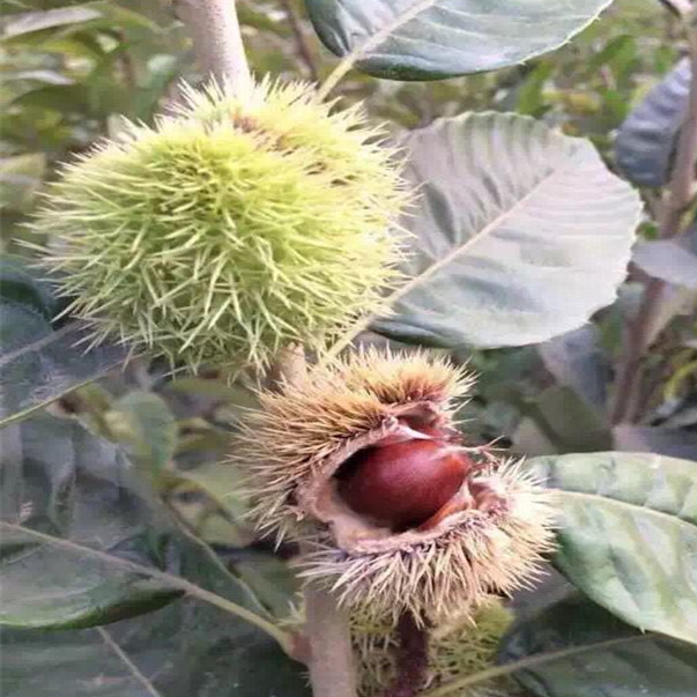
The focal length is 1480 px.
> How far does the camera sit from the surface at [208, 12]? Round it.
27 centimetres
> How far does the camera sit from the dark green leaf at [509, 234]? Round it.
32 centimetres
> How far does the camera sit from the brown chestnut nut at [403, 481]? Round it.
26 centimetres
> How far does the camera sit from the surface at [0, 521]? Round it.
30 centimetres
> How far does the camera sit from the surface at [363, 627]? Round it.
29 centimetres
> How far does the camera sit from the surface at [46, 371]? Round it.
26 centimetres
